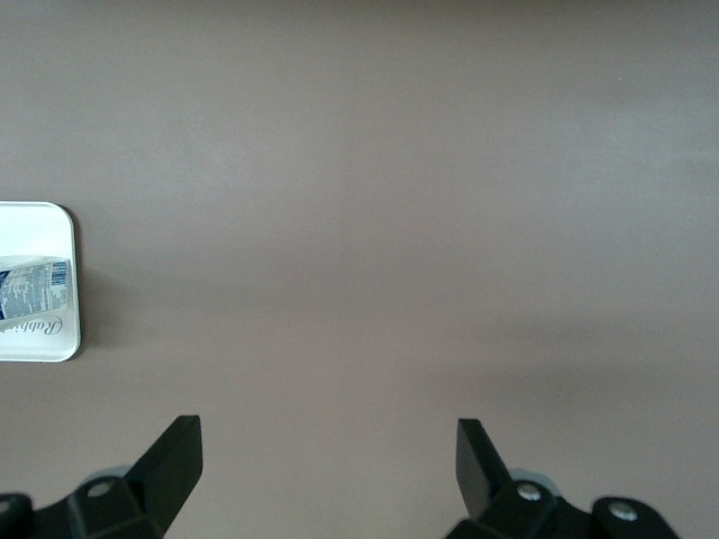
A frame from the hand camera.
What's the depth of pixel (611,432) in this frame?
From the viewpoint of this photo, pixel (611,432) is 0.606 meters away.
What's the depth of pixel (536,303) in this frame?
From the viewpoint of this photo, pixel (536,303) is 0.586 meters away.
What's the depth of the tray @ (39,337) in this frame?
From the viewpoint of this photo, the tray @ (39,337) is 0.594 meters away.
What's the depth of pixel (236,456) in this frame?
From the viewpoint of this photo, pixel (236,456) is 0.622 meters away.
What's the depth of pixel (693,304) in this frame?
From the viewpoint of this photo, pixel (693,304) is 0.582 meters away.
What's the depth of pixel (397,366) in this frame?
From the viewpoint of this photo, pixel (397,366) is 0.601 meters away.
